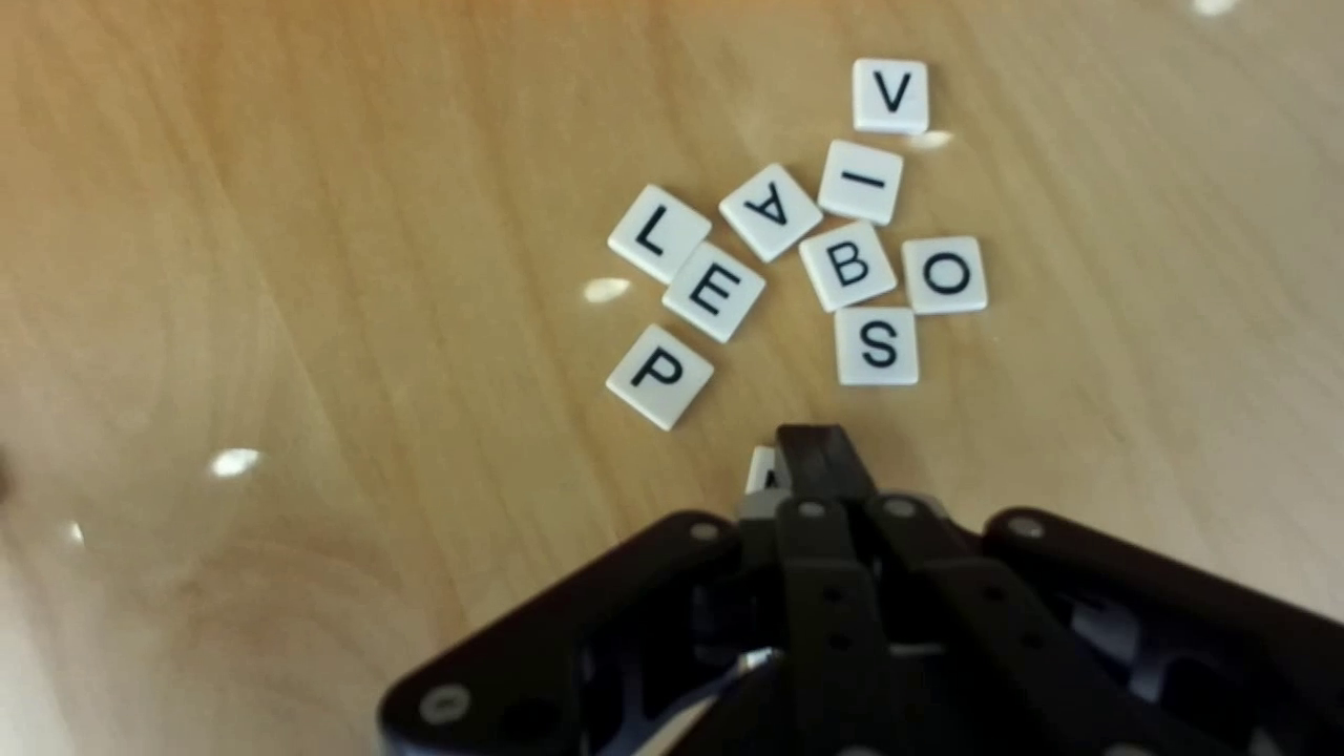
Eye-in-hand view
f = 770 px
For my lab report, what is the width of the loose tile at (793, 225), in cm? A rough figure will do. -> 2 centimetres.
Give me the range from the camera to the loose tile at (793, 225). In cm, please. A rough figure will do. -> 19 centimetres.
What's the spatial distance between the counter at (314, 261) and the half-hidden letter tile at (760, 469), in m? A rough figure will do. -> 0.12 metres.
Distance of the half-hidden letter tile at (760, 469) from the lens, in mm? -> 179 millimetres.
